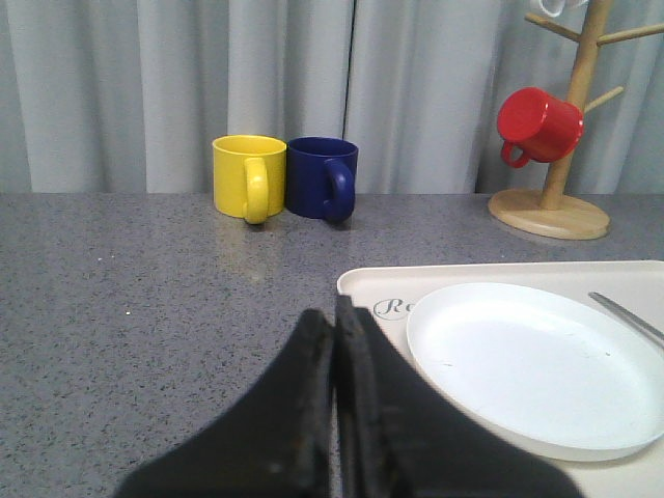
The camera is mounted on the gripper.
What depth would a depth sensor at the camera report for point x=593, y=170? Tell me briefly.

Depth: 77.3 centimetres.

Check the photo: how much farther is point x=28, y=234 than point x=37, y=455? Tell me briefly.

About 25.1 centimetres.

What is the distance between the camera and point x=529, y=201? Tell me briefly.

69.5 centimetres or so.

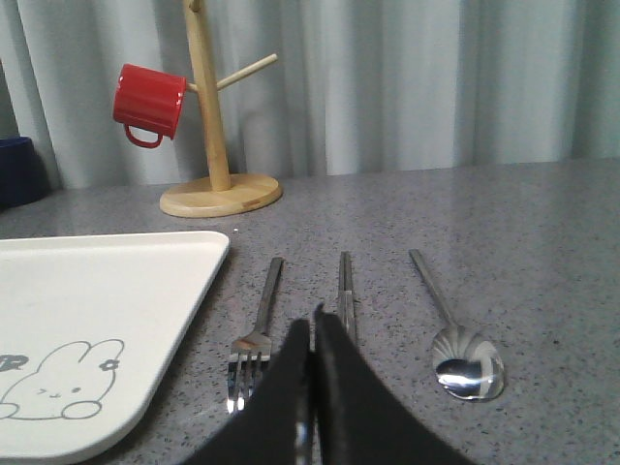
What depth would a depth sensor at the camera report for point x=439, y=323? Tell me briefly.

Depth: 31.0 centimetres.

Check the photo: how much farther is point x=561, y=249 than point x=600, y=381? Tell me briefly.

About 14.9 centimetres.

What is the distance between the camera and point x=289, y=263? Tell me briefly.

40.7 centimetres or so.

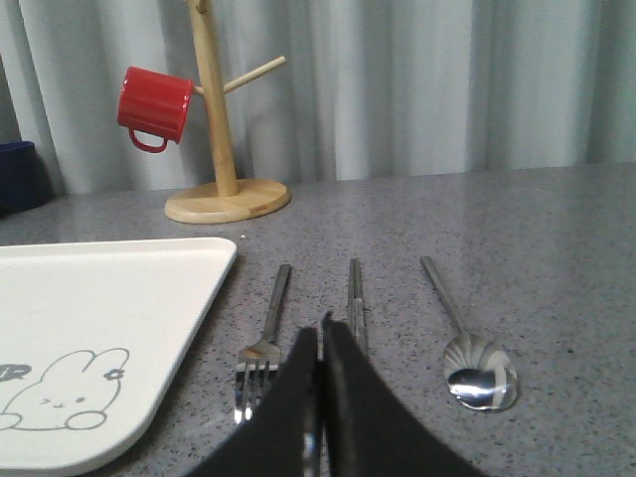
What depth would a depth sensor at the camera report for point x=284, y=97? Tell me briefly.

Depth: 63.4 centimetres.

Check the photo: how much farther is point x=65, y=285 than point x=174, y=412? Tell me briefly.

About 14.9 centimetres.

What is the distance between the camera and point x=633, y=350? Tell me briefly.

28.1 centimetres or so.

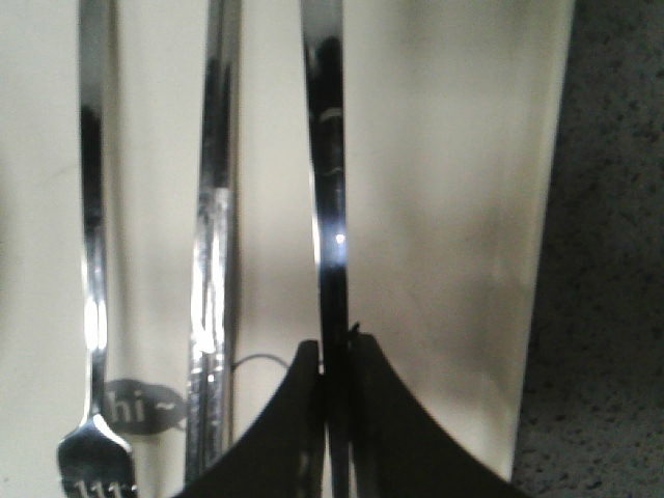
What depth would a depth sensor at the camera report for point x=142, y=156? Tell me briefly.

Depth: 15.3 centimetres.

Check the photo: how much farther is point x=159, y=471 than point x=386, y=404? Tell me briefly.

About 8.3 centimetres.

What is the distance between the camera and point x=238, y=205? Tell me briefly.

15.2 centimetres or so.

